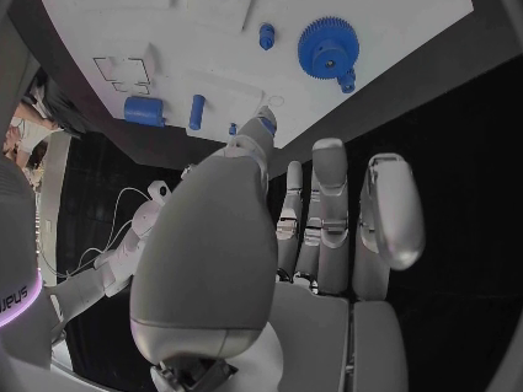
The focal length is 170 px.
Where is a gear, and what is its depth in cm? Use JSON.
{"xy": [325, 47], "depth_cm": 12.1}
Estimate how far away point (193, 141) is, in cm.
37.8
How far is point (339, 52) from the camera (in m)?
0.120
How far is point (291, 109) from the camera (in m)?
0.241
